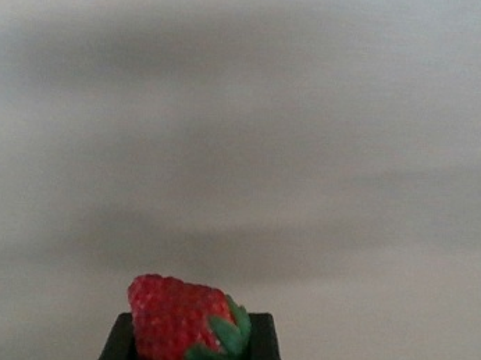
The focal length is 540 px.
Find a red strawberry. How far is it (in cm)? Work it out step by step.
Location: (180, 346)
Opposite edges: (135, 341), (249, 341)
Apparent size = 249 − 135 = 114 px
True size ≈ 2.9 cm
Distance = focal length × true size / apparent size = 540 × 2.9 / 114 = 13.7 cm
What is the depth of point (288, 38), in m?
0.213
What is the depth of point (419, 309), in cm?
24.3
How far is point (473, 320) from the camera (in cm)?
24.2
